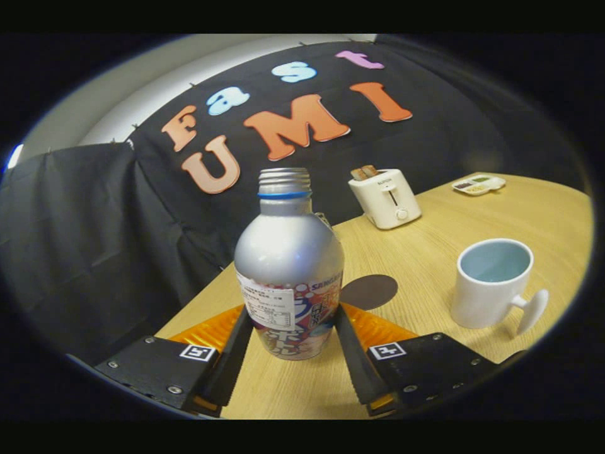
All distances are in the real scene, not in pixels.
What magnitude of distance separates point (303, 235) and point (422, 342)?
8.5 centimetres

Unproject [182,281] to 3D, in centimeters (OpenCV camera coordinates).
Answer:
(-60.3, 31.3, 88.2)

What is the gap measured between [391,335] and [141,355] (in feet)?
0.401

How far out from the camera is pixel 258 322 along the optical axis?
0.114 metres

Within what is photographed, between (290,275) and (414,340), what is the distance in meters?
0.072

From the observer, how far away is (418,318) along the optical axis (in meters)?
0.186

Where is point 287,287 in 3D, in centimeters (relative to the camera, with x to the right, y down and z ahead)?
(-0.7, 3.4, 9.6)

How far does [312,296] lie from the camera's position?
0.101m

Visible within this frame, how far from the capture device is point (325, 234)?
107 mm

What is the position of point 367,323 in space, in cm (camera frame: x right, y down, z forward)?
(3.9, 6.4, 10.5)

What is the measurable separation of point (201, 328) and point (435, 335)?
127 millimetres

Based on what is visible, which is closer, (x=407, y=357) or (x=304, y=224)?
(x=407, y=357)

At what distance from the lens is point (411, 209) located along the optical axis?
428 millimetres

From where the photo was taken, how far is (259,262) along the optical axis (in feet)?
0.316

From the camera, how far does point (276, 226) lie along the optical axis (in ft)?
0.332

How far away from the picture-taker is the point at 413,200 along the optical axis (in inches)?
16.82

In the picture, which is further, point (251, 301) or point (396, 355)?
point (251, 301)

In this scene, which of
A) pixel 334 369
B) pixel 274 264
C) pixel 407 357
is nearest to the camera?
pixel 407 357

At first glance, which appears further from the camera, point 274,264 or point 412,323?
point 412,323

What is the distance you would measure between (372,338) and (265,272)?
6.9cm

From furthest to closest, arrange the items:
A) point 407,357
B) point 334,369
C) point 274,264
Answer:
point 334,369
point 274,264
point 407,357

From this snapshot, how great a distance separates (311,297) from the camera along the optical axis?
10.1 centimetres

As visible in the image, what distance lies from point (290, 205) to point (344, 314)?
8.6cm
